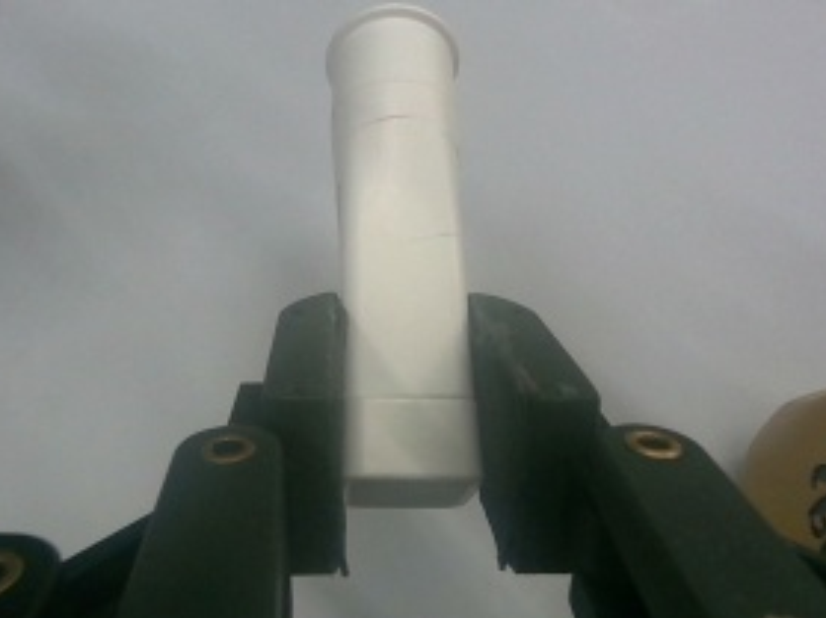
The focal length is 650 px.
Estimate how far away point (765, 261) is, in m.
0.179
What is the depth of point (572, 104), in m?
0.214
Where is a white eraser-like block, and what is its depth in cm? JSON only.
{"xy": [413, 450], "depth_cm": 7.7}
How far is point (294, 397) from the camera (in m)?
0.071
